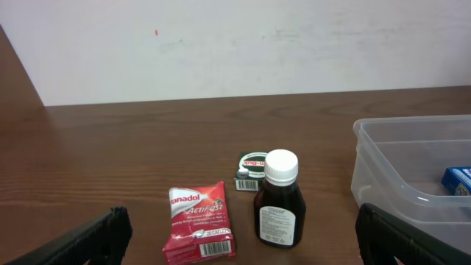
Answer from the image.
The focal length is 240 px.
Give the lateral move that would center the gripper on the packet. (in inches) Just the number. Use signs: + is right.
-1.4
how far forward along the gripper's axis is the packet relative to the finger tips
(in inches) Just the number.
4.0
